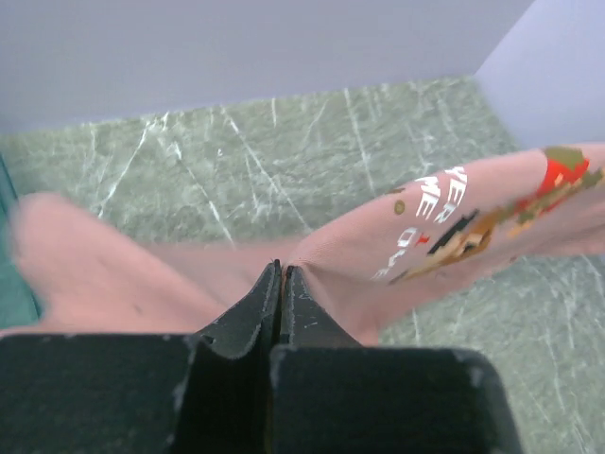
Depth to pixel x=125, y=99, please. 0.515 meters
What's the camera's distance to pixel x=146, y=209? 0.486 meters
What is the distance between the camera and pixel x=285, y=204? 0.547 meters
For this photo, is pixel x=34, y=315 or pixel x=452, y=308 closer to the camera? Pixel x=34, y=315
